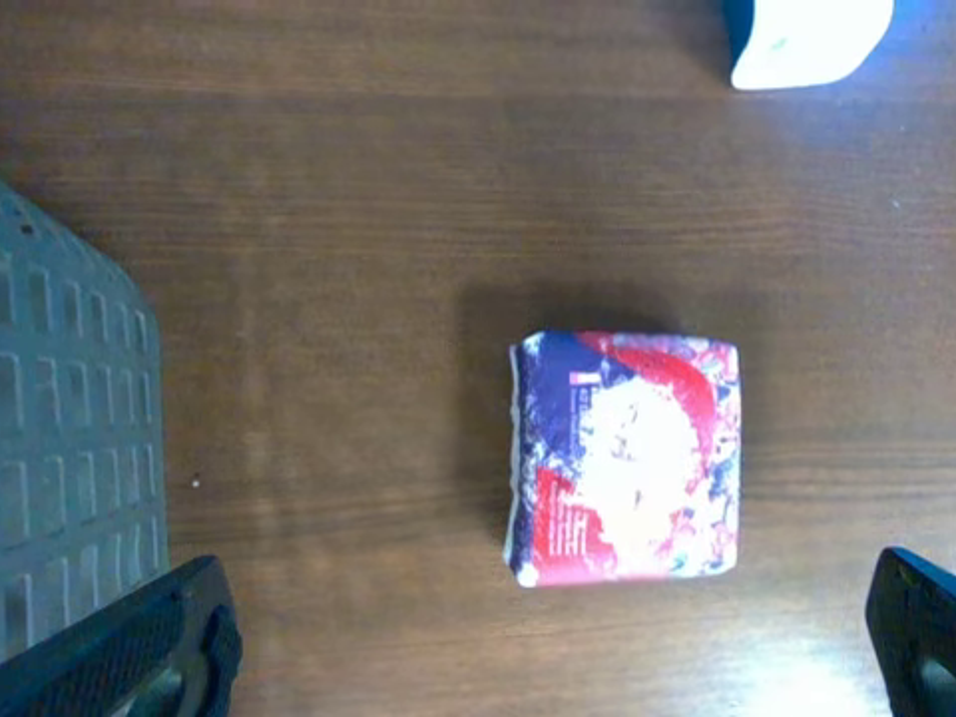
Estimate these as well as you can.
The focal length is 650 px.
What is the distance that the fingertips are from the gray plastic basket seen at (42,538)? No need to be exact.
Measured at the fingertips, my distance to the gray plastic basket seen at (42,538) is 9 inches.
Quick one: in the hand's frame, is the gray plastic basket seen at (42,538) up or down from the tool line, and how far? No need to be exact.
The up/down offset of the gray plastic basket seen at (42,538) from the tool axis, in the gripper's own frame, is 3 inches down.
